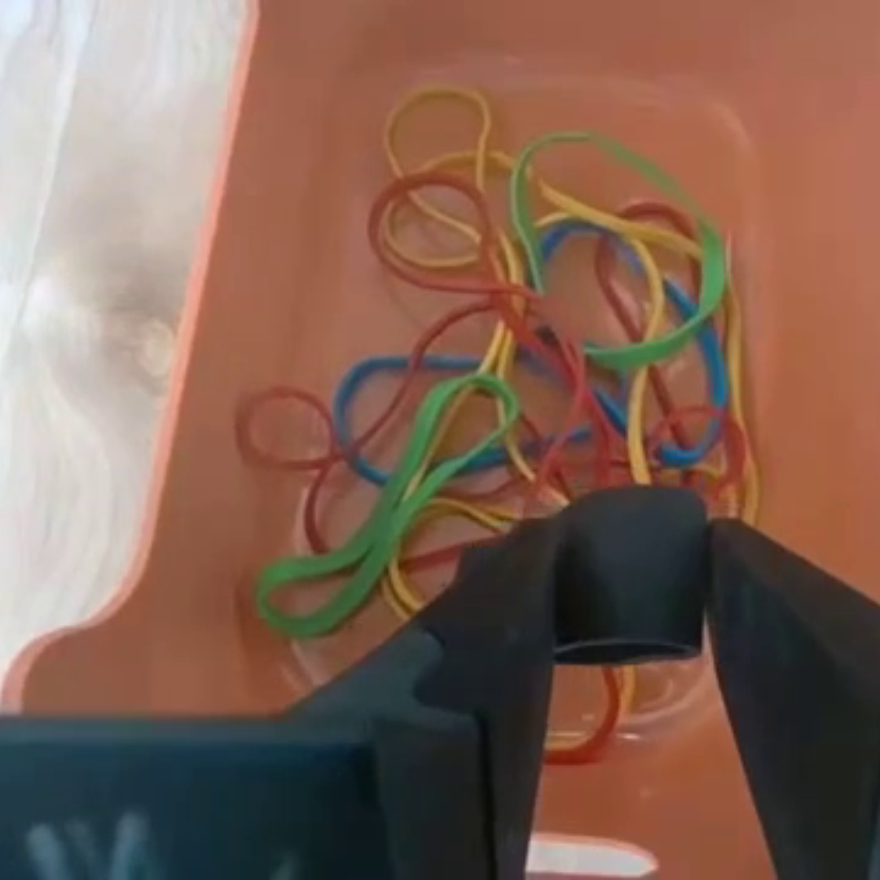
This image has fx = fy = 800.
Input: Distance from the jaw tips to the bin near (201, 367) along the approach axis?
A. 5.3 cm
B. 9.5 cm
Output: A
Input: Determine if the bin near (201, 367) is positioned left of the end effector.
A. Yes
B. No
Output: A
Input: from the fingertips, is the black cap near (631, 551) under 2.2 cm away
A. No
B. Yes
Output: B
